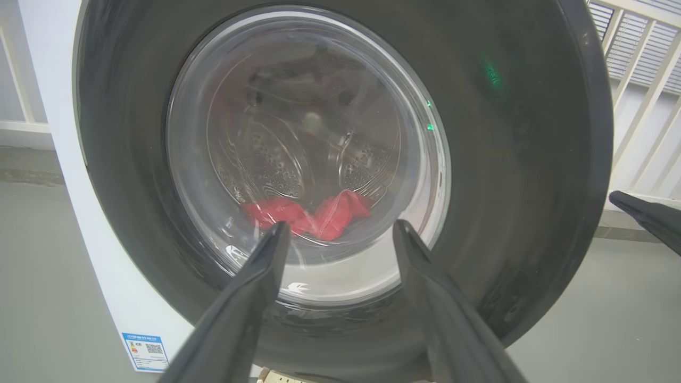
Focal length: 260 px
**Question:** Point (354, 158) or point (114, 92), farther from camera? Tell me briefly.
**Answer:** Point (354, 158).

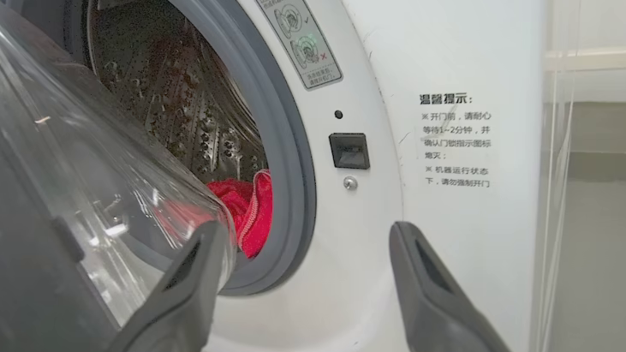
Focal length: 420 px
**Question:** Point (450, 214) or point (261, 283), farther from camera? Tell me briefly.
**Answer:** Point (261, 283).

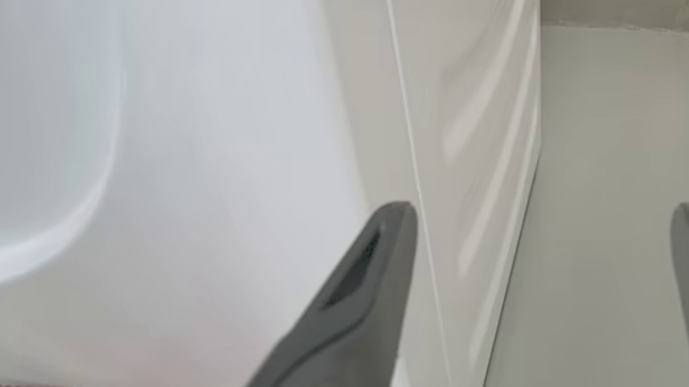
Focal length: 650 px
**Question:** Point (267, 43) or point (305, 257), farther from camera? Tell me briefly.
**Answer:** Point (305, 257).

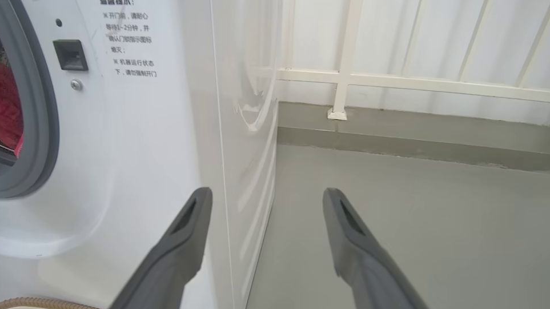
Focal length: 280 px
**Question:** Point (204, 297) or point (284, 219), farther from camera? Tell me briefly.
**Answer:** Point (284, 219).

